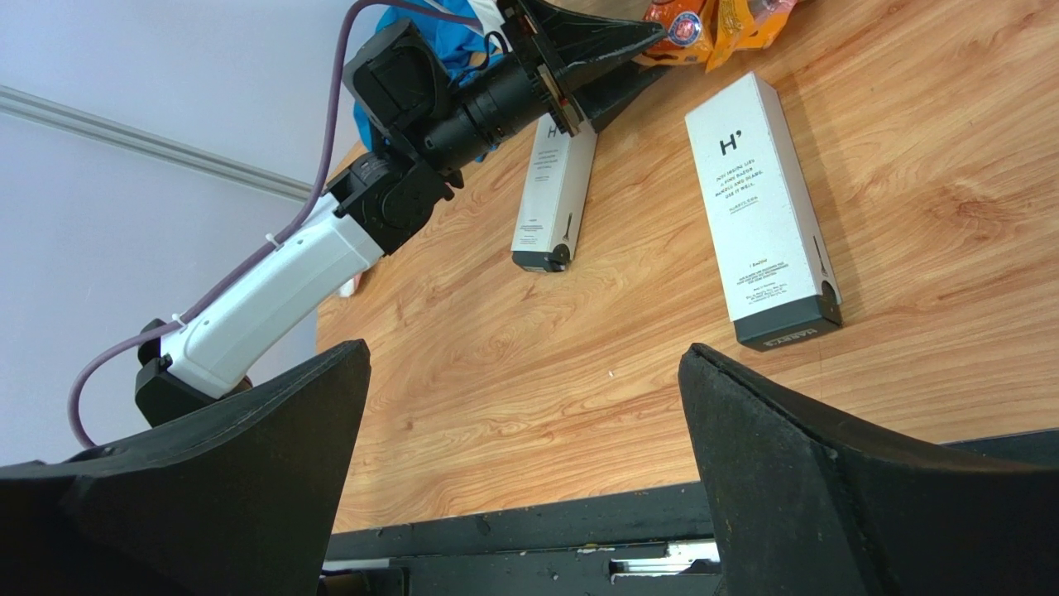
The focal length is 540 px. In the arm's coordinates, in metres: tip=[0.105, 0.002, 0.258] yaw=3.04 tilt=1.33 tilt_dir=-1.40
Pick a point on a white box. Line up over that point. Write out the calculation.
White box: at (778, 278)
Going straight down, the gripper lands at: (848, 416)
Offset right in the picture ≈ -0.012 m
Offset up in the picture ≈ 0.081 m
Picture right, in the arm's axes = (cos(yaw), sin(yaw)) = (cos(3.04), sin(3.04)) = (-0.995, 0.101)
Picture up, in the arm's axes = (-sin(yaw), cos(yaw)) = (-0.101, -0.995)
Move = offset right × picture right + offset up × picture up = -0.012 × (-0.995, 0.101) + 0.081 × (-0.101, -0.995) = (0.004, -0.082) m
Target = tip + move = (0.105, 0.002) + (0.004, -0.082) = (0.109, -0.080) m
Distance to move = √(0.004² + (-0.082)²) = 0.082 m
Already lined up (within 0.02 m)? 0.082 ≥ 0.02, so no
